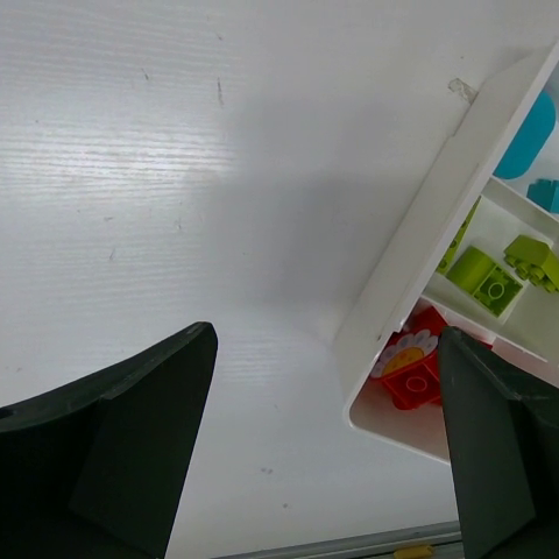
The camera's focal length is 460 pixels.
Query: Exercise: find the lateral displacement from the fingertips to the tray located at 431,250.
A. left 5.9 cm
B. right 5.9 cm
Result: B
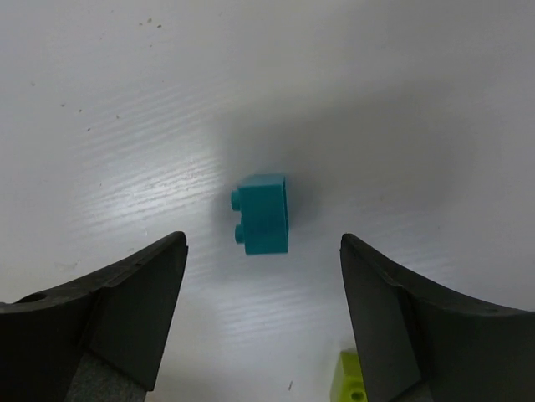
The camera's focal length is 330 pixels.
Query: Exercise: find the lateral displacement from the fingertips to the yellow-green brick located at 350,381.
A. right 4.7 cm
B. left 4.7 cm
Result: A
